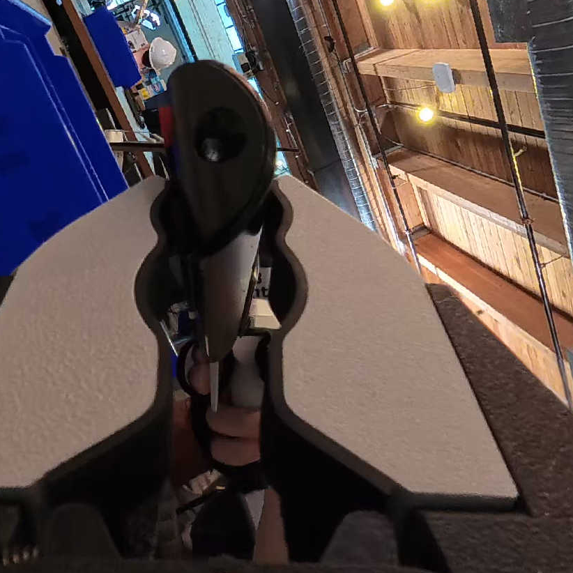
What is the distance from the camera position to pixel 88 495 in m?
0.07

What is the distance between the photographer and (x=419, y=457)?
0.07 meters

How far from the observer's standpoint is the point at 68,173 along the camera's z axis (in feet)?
1.11

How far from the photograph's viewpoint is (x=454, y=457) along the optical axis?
7.3cm

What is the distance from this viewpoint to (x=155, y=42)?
11.735 feet

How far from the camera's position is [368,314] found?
0.299 feet
